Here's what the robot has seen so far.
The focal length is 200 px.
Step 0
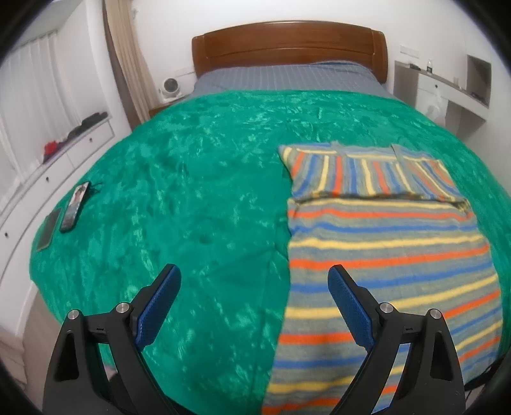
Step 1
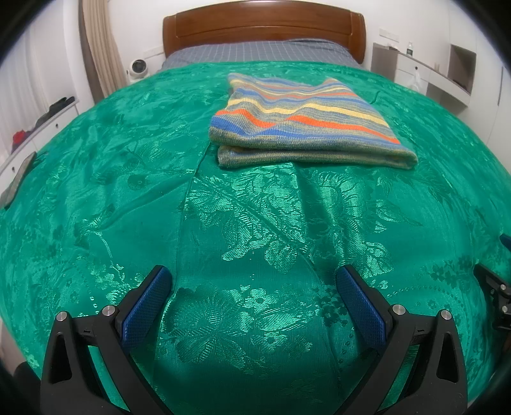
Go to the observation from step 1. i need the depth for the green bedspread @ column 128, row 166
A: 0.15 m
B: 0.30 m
A
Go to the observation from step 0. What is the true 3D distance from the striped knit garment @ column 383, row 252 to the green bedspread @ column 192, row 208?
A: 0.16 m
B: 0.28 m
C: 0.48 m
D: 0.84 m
B
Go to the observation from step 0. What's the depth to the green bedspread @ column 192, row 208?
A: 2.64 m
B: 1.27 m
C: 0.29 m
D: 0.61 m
C
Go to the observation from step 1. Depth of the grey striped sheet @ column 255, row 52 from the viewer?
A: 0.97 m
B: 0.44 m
A
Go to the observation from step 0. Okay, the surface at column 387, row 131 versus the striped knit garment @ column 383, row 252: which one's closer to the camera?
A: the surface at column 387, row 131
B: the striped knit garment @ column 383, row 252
B
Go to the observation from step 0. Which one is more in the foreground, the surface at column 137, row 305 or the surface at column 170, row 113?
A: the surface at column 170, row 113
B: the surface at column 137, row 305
B
